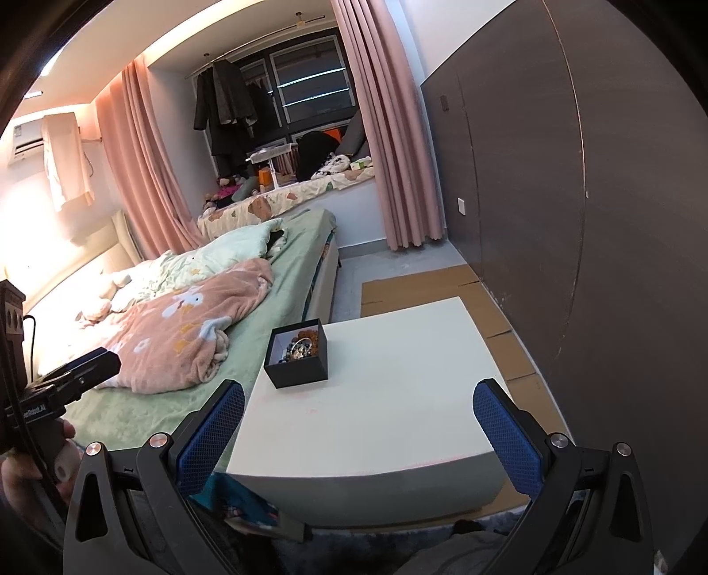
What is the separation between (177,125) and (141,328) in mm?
2192

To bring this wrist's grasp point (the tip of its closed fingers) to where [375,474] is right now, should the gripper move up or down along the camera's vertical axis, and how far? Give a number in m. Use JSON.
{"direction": "down", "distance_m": 0.180}

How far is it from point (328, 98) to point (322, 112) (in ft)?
0.589

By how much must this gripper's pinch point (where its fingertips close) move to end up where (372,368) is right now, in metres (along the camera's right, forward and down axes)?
(0.025, 0.341, 0.076)

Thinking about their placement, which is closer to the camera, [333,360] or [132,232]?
[333,360]

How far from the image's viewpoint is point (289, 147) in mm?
1739

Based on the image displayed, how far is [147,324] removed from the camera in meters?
0.696

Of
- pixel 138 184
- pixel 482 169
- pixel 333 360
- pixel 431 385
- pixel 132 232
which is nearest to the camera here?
pixel 431 385

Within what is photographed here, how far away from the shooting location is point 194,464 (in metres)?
0.063

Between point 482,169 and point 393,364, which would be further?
point 482,169

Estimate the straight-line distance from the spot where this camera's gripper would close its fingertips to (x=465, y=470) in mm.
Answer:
299

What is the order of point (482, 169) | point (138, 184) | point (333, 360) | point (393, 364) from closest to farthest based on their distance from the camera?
1. point (393, 364)
2. point (333, 360)
3. point (482, 169)
4. point (138, 184)

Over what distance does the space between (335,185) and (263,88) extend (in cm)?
169.6

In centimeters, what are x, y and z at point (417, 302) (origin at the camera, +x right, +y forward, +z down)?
(31.0, 139.0, -1.2)

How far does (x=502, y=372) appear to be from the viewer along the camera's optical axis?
34.50 inches

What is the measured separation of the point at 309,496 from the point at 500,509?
51.5 cm

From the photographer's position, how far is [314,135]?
77.68 inches

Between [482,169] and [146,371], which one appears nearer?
[146,371]

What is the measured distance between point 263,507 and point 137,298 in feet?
4.115

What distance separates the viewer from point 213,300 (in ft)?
2.369

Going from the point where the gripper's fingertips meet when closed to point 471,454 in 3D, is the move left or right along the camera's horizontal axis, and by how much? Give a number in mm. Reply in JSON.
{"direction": "right", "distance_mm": 142}

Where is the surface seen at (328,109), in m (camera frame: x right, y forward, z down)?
(-0.302, 2.260, -1.996)

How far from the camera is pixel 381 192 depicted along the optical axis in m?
1.674

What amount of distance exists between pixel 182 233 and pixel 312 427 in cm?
214.5

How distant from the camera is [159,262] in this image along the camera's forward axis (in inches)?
51.78

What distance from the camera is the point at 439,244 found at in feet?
6.327

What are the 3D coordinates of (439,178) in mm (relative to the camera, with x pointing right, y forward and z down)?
(574, 1702, -884)
